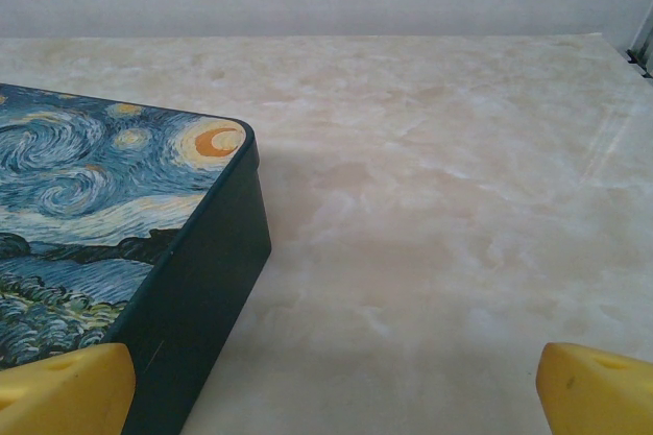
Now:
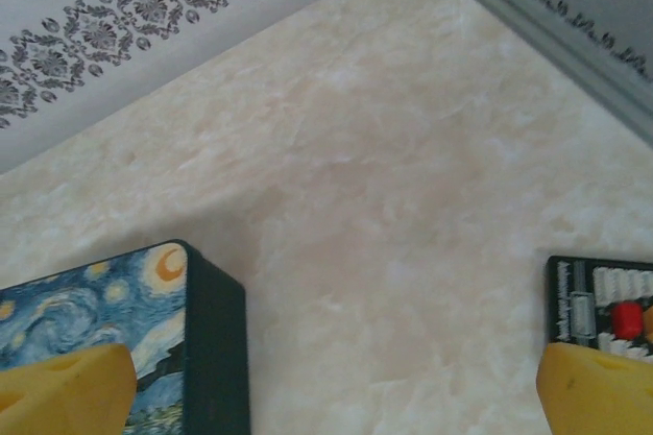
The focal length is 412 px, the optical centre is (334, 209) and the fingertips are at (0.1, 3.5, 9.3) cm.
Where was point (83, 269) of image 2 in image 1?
[110, 103]
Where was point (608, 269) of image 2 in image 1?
out of view
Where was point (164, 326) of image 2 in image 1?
[166, 200]
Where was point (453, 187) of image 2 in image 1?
[593, 262]
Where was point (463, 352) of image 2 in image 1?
out of view
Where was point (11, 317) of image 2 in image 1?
out of view
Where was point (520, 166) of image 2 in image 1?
out of view
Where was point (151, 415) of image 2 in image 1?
[69, 302]
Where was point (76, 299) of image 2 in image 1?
[78, 126]
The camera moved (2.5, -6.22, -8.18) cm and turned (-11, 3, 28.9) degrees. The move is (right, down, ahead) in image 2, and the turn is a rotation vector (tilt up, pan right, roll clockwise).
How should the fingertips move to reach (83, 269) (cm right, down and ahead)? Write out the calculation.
Match in image 1: (110, 103)
Lens distortion: small
Without the rotation = (110, 103) rotated by (11, -3, -28.9) degrees = (26, 153)
Disparity in y = 153 − 269 = -116 px
Pixels from centre = 153 − 209 = -56 px
Depth = (focal length × move down − pixels from centre × move ahead) / disparity = (412 × (-6.22) − (-56) × (-8.18)) / (-116) = (-2562.64 − 458.08) / (-116) = -3020.72 / (-116) = 26.0 cm
Right of the camera ≈ -16.0 cm
Down from the camera ≈ 3.8 cm
From the fingertips = (right, down, depth) − fingertips = (-16.0, 3.8, 26.0) − (0.1, 3.5, 9.3) = (-16.1, 0.3, 16.7) cm
Between the fingers? no
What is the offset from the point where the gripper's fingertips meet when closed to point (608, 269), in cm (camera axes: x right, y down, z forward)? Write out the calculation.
Match in image 1: out of view, so can't triangulate
Depth ≈ 22.5 cm
Right of the camera ≈ 15.2 cm
Down from the camera ≈ 3.3 cm
From the fingertips = (right, down, depth) − fingertips = (15.2, 3.3, 22.5) − (0.1, 3.5, 9.3) = (15.1, -0.2, 13.2) cm
Between the fingers? no
